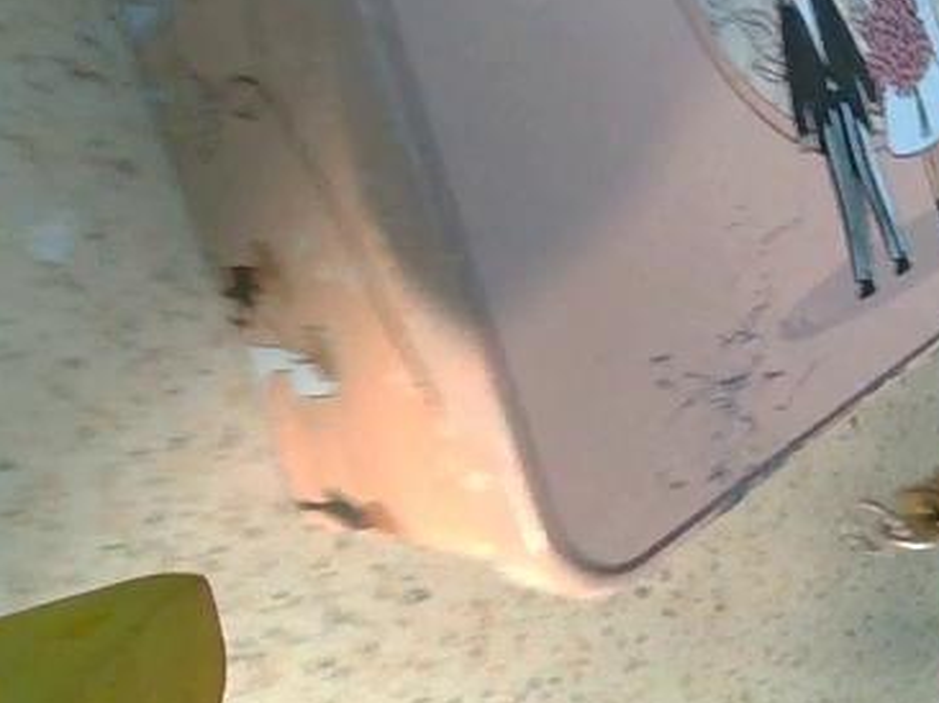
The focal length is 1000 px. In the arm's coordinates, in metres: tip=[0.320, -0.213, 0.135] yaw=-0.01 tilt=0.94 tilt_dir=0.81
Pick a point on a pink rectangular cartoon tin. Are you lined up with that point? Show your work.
Pink rectangular cartoon tin: at (604, 11)
Going straight down, the gripper lands at: (126, 530)
Offset right in the picture ≈ 0.041 m
Offset up in the picture ≈ 0.085 m
Picture right, in the arm's axes = (cos(yaw), sin(yaw)) = (cos(-0.01), sin(-0.01)) = (1.000, -0.010)
Picture up, in the arm's axes = (-sin(yaw), cos(yaw)) = (0.010, 1.000)
Move = offset right × picture right + offset up × picture up = 0.041 × (1.000, -0.010) + 0.085 × (0.010, 1.000) = (0.042, 0.085) m
Goal = tip + move = (0.320, -0.213) + (0.042, 0.085) = (0.362, -0.128) m
Length of the move = √(0.042² + 0.085²) = 0.095 m
Lined up (within 0.02 m)? 0.095 ≥ 0.02, so no
